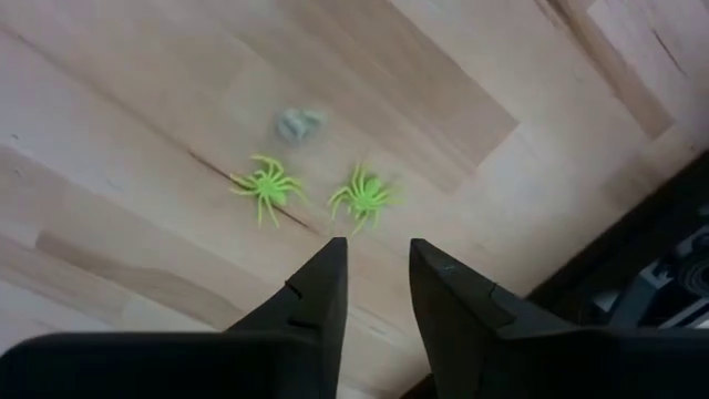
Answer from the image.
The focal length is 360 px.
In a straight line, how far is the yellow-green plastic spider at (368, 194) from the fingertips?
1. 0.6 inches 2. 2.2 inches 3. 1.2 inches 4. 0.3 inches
2
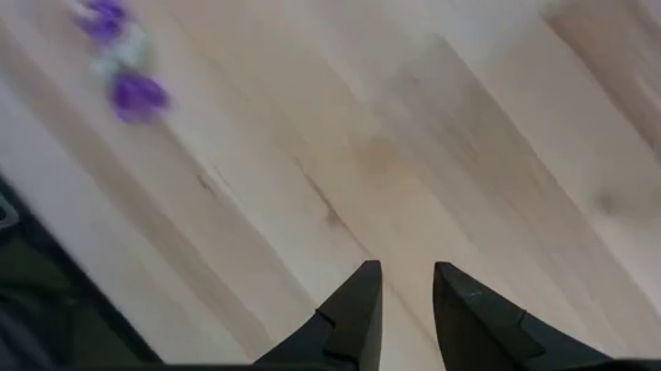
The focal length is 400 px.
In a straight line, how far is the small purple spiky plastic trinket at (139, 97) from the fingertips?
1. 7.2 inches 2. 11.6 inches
1
